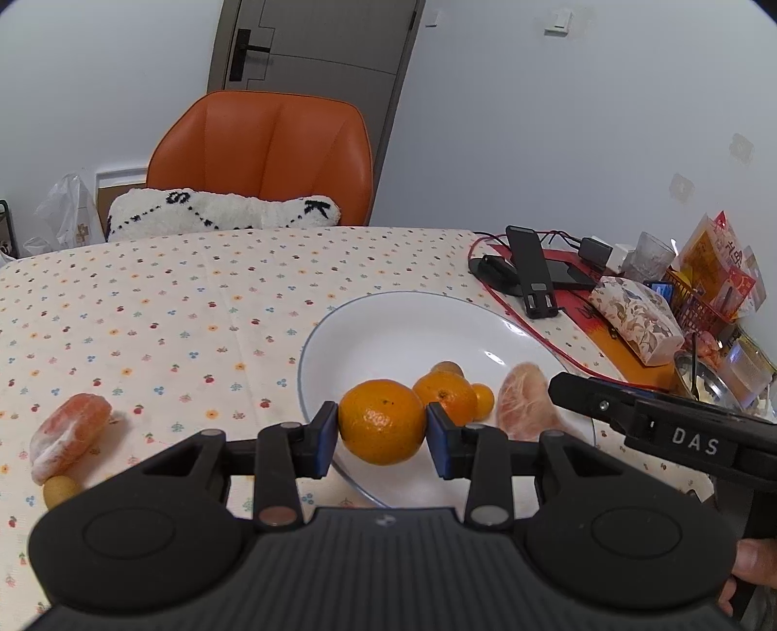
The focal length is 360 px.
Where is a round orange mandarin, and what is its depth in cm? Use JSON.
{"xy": [381, 421], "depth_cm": 13.8}
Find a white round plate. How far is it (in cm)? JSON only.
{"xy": [389, 316], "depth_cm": 28.9}
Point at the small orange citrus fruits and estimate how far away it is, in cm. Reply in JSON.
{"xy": [449, 396], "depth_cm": 21.4}
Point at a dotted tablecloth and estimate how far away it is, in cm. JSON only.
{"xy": [170, 301], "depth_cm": 28.5}
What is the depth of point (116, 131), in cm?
103.0
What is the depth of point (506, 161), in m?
1.063
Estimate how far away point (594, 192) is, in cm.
81.3
